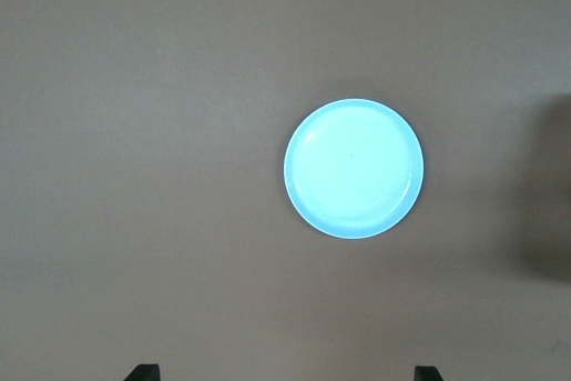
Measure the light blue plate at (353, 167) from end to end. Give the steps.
Actual size ≈ 18.6 cm
Opposite edges: (353, 99), (353, 238)
Size in the image = 238 - 99 = 139 px
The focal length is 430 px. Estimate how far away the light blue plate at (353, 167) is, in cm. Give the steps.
Depth = focal length · actual size / size in the image = 430 · 18.6 / 139 = 57.5 cm
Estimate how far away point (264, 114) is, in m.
0.585
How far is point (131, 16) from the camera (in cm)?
57.1
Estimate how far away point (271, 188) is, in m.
0.604
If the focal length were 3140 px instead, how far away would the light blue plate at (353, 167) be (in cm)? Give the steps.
Depth = focal length · actual size / size in the image = 3140 · 18.6 / 139 = 420.2 cm
